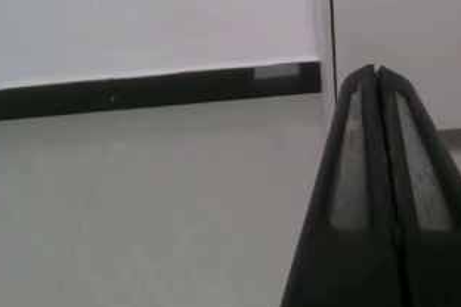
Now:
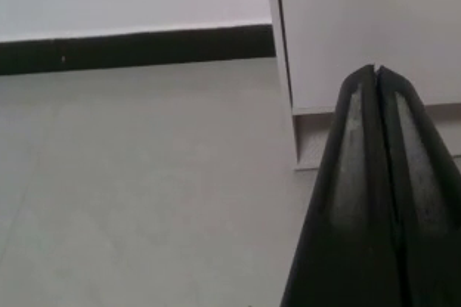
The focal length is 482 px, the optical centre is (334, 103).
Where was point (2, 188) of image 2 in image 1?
[59, 218]
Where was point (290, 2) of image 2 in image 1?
[343, 32]
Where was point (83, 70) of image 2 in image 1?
[132, 108]
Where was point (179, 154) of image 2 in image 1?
[226, 184]
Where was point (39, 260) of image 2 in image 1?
[97, 286]
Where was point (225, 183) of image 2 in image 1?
[271, 210]
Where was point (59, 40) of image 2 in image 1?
[112, 80]
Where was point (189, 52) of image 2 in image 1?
[232, 89]
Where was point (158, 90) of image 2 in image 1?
[203, 126]
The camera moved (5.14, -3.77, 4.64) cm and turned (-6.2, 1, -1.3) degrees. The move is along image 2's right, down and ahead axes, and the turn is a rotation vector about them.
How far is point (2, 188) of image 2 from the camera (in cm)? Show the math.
Match in image 1: (59, 218)
Lens distortion: too large to triangulate
Depth by eye ≈ 74.0 cm
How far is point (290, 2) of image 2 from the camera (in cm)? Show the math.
Match in image 1: (343, 32)
Lens distortion: small
Corrected for the turn = (343, 32) rotated by (6.2, -1, 1.3) degrees = (337, -22)
Disparity in x = 337 - 290 = 47 px
Pixels from centre = 337 - 334 = 3 px
Depth = (focal length * move right - pixels from centre * move ahead) / disparity = (482 * 5.14 - 3 * 4.64) / 47 = (2477.48 - 13.92) / 47 = 2463.56 / 47 = 52.4 cm
